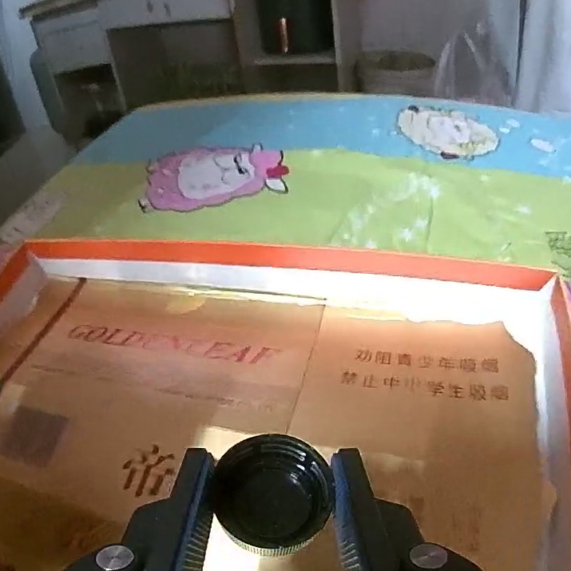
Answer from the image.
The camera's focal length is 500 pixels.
Q1. Jaw opening for the black bottle cap?
A1. 1.1 inches.

Q2. In this picture, how far from the camera is the black bottle cap?
A2. 4.4 inches.

